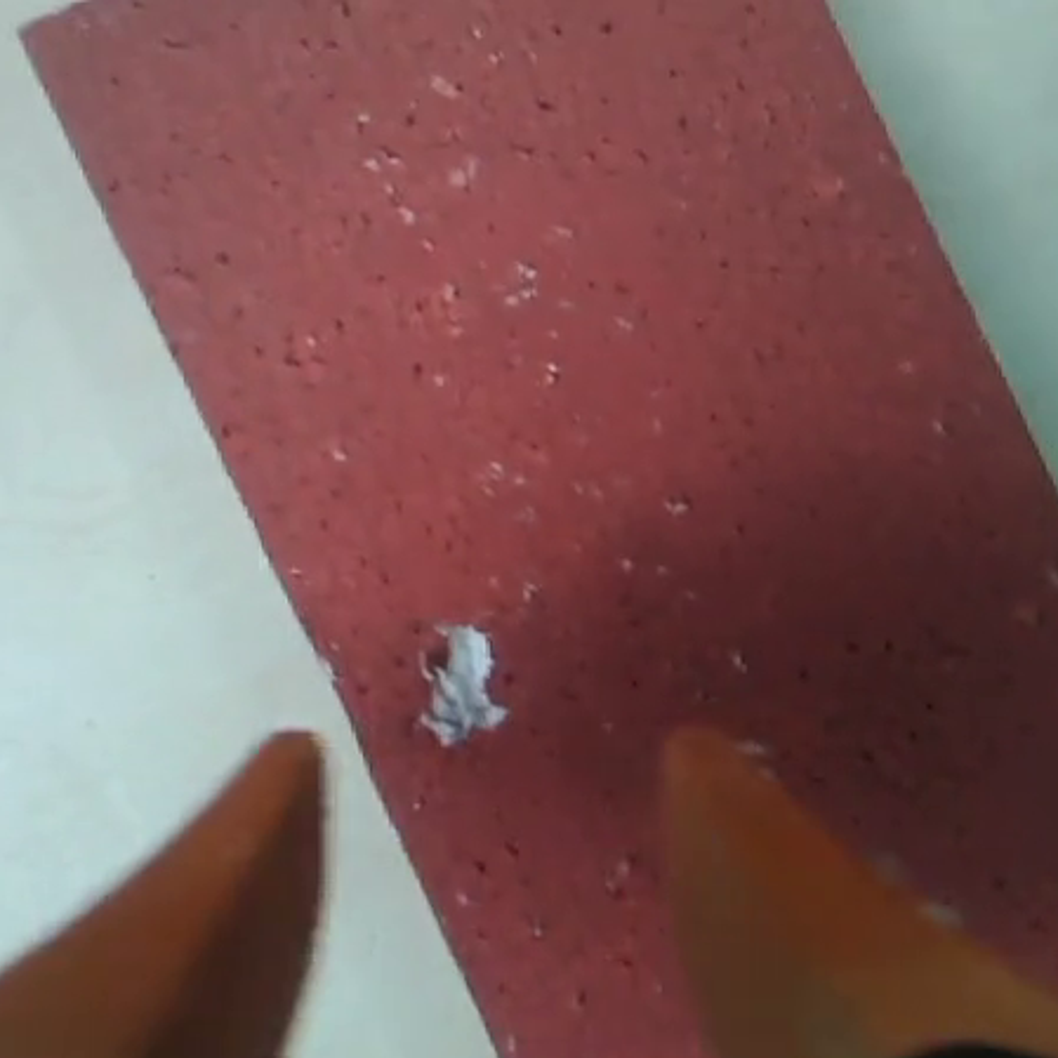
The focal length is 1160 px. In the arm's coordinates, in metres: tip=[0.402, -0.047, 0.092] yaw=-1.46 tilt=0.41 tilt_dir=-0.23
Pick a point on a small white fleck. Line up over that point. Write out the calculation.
Small white fleck: pixel (460, 684)
Where the gripper would land: (445, 742)
Gap right in the image: about 0.003 m
Gap up in the image: about 0.009 m
Image right, in the arm's axes = (cos(yaw), sin(yaw)) = (cos(-1.46), sin(-1.46)) = (0.111, -0.994)
Image up, in the arm's axes = (-sin(yaw), cos(yaw)) = (0.994, 0.111)
Move = gap right * image right + gap up * image up = 0.003 * (0.111, -0.994) + 0.009 * (0.994, 0.111) = (0.009, -0.002) m
New position = tip + move = (0.402, -0.047) + (0.009, -0.002) = (0.411, -0.049) m
Length of the move = sqrt(0.009^2 + (-0.002)^2) = 0.009 m
Lined up to begin with (within 0.02 m)? 0.009 < 0.02, so yes
